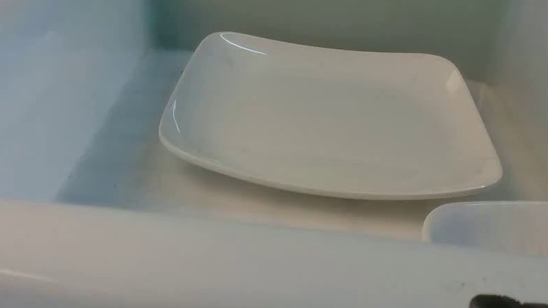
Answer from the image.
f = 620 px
The distance between the camera and the spot at pixel x=199, y=264 comes out to 12.5 cm.
Going straight from the spot at pixel x=89, y=8 to the spot at pixel x=542, y=250 covers 31.8 cm.
The real-world distance between the spot at pixel x=406, y=33 and the spot at pixel x=83, y=201 is approximately 33.0 cm.
In camera coordinates, the spot at pixel x=542, y=250 has a depth of 33.3 cm.
The z-distance from the camera to the spot at pixel x=359, y=99 is 50.4 cm.
Relative to the camera, the spot at pixel x=41, y=54 sits at a depth of 35.7 cm.
